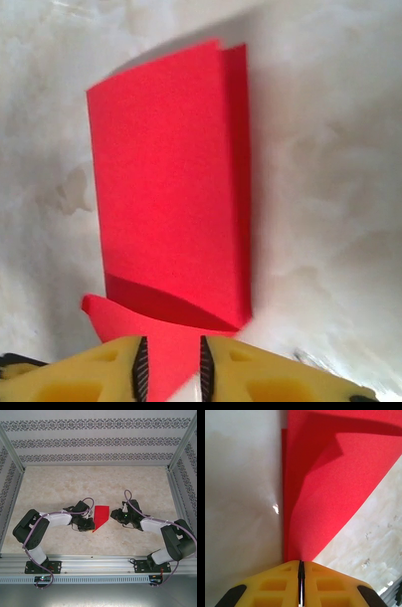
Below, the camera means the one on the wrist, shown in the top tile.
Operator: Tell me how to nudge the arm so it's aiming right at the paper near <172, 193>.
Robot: Left by 0.0 centimetres / up by 0.9 centimetres
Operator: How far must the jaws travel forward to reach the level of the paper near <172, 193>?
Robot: 7.5 centimetres
